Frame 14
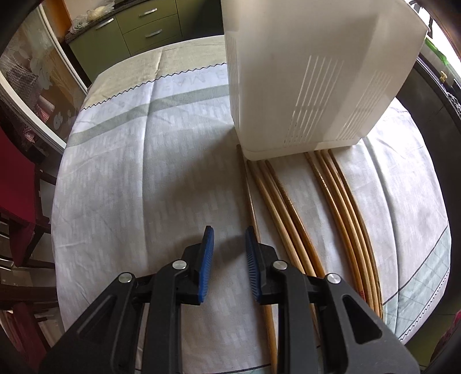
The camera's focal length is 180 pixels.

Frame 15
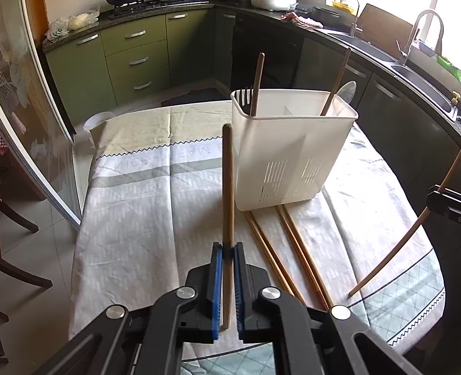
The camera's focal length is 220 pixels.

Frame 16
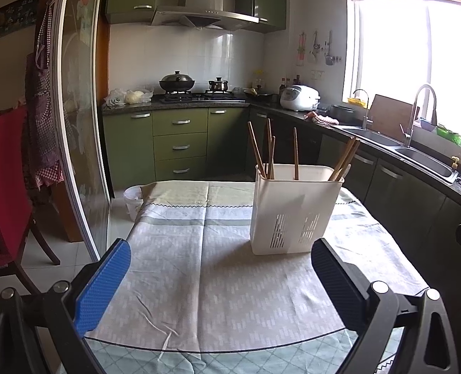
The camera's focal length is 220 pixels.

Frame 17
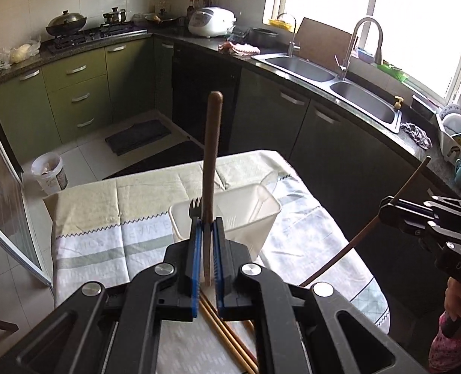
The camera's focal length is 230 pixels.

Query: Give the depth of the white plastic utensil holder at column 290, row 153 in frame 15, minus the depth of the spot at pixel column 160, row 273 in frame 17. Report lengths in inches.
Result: 6.5 in
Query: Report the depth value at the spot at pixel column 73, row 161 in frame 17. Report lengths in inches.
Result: 56.5 in
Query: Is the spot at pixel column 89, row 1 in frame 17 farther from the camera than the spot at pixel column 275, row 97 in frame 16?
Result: no
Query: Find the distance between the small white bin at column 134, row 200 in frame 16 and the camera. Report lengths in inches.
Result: 57.6 in
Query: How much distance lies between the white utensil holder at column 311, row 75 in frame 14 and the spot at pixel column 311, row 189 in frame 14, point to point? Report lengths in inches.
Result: 3.8 in
